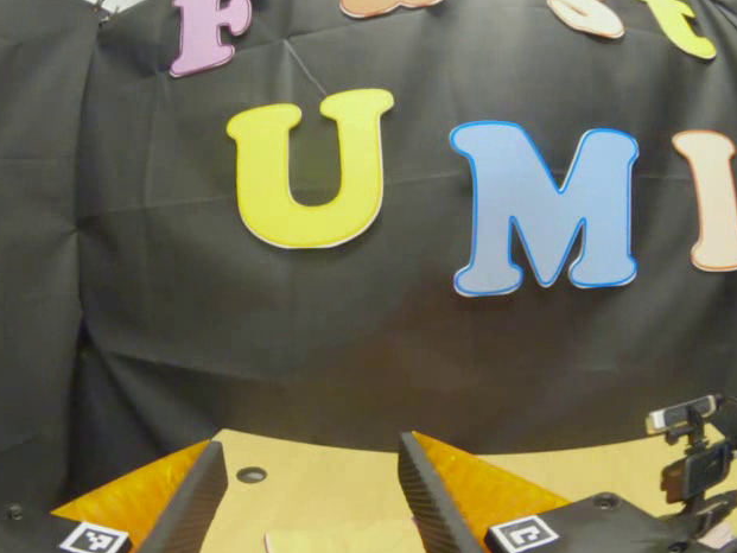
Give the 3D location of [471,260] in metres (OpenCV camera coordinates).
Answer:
(0.182, -0.030, 0.641)

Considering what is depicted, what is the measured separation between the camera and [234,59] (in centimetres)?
83.5

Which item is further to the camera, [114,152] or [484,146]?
[114,152]

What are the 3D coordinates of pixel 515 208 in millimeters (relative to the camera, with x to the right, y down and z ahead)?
(262, -132, 617)

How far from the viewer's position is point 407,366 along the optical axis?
0.668m

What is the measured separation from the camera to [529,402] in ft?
2.113

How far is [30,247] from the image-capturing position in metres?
0.665

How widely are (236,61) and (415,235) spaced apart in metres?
0.751

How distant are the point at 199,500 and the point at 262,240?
2.193 ft

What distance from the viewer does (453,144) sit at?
0.617m

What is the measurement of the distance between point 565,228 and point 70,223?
3.950ft

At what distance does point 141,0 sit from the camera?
42.59 inches

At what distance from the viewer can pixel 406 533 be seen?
1.417 ft

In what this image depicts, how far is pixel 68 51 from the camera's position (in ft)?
2.662

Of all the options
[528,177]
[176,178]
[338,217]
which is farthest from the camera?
[176,178]

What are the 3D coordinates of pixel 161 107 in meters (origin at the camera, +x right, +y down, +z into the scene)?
(-0.573, -0.557, 0.856)

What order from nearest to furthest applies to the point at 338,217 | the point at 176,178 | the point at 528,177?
the point at 528,177
the point at 338,217
the point at 176,178

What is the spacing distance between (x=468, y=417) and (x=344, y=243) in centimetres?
44.3

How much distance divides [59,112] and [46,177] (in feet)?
0.960

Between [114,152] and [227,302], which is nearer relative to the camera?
[227,302]

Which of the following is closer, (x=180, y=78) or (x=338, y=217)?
(x=338, y=217)

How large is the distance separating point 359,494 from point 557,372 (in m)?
0.432

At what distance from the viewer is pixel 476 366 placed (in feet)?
2.138
